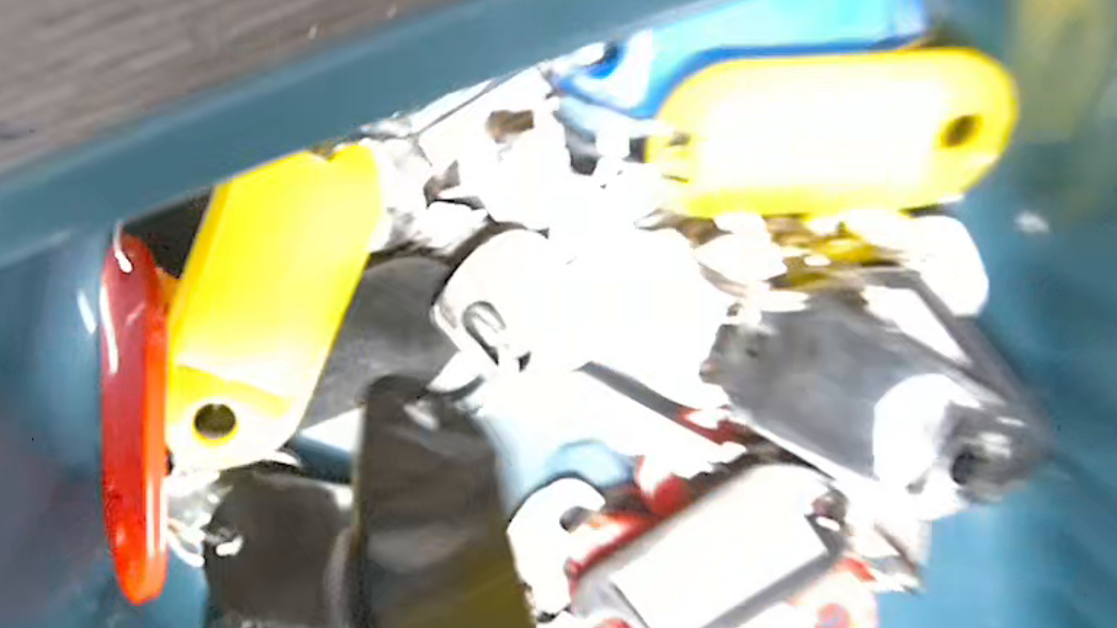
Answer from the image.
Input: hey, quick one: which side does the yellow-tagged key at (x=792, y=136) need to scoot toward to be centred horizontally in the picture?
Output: left
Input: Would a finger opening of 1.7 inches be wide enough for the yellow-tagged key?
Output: yep
